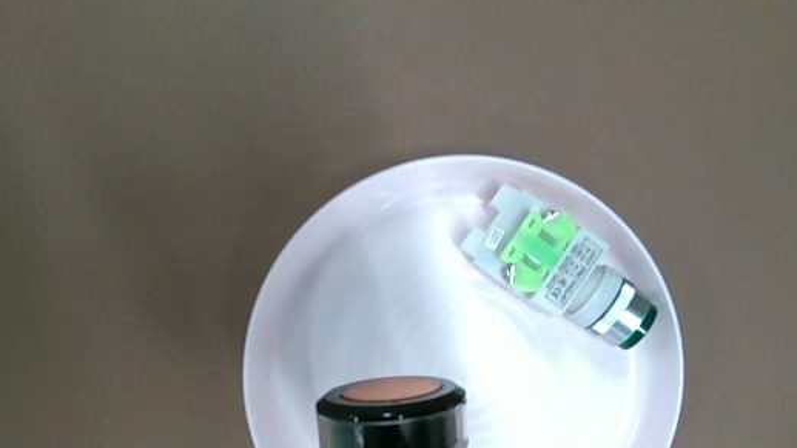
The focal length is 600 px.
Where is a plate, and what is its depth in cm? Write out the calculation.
Pixel: (372, 293)
Edges: (253, 310), (682, 388)
Span in the image = √((682 - 253)² + (388 - 310)²) = 436 px
Actual span ≈ 18.3 cm
Depth = focal length · actual span / span in the image = 600 · 18.3 / 436 = 25.2 cm
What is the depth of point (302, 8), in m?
0.253
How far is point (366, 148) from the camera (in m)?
0.258
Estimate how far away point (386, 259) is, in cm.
25.9
